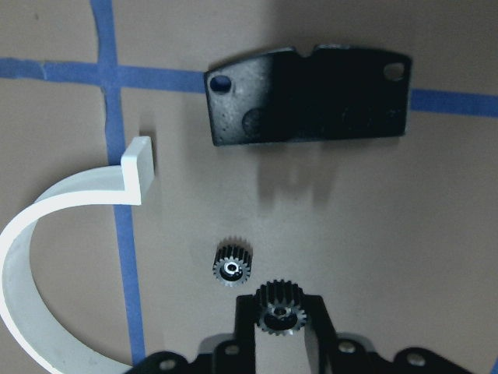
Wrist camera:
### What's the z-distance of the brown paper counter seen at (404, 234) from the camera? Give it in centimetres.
Depth: 19.6 centimetres.

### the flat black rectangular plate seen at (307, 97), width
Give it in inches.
1.4 inches, roughly.

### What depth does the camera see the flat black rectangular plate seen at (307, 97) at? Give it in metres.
Close to 0.156 metres.

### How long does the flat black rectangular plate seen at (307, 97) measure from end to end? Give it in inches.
I'd put the flat black rectangular plate seen at (307, 97) at 3.4 inches.

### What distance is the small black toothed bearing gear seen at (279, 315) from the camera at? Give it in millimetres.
About 151 millimetres from the camera.

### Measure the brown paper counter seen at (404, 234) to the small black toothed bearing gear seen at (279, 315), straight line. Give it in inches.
About 3.5 inches, straight-line.

